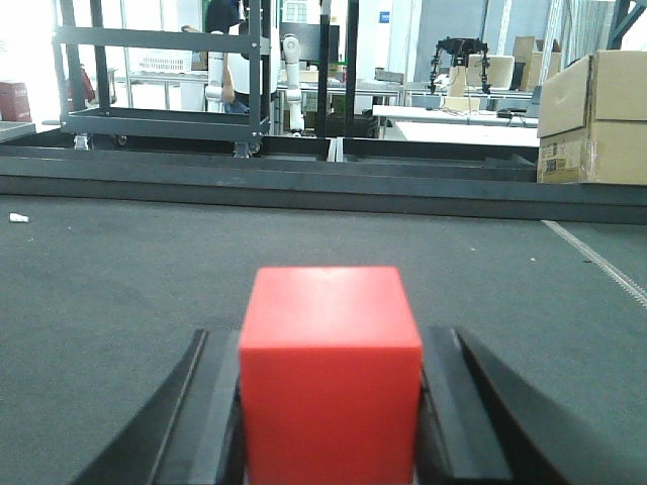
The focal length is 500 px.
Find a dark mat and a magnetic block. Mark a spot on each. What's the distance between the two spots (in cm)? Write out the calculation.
Dark mat: pixel (121, 283), depth ≈ 69.7 cm
Magnetic block: pixel (331, 373), depth ≈ 8.8 cm
Difference in the image plane ≈ 28.5 cm
Depth difference = 69.7 - 8.8 = 60.9 cm
Distance = √(difference in the image plane² + depth difference²) = √(28.5² + 60.9²) = 67.2 cm
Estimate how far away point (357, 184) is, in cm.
100.4
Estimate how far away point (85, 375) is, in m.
0.508
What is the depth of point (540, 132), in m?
1.172
